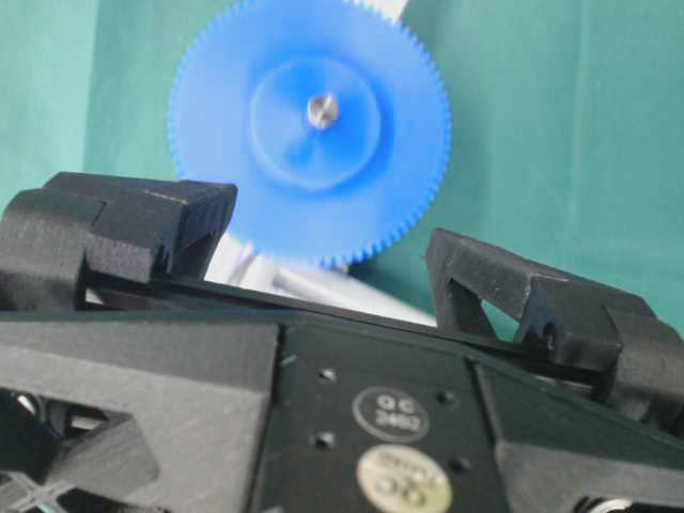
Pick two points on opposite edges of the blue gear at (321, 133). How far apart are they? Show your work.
Real size ≈ 12.0 cm
Opposite edges: (169, 133), (450, 133)
Apparent size = 450 − 169 = 281 px
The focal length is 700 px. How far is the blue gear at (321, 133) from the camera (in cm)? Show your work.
Distance = focal length × real size / apparent size = 700 × 12.0 / 281 = 29.9 cm
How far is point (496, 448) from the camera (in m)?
0.088
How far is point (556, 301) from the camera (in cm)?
13.1
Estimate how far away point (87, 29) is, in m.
0.336
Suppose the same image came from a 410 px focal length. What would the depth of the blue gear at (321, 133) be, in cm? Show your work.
Distance = focal length × real size / apparent size = 410 × 12.0 / 281 = 17.5 cm
